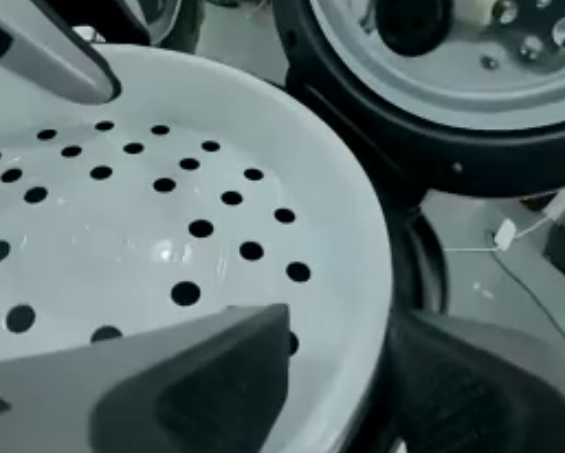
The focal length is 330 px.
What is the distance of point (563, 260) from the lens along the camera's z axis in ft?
5.27

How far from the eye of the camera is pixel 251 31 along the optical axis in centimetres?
286.5

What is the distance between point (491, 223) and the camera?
1757mm

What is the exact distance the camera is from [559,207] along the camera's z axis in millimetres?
1898
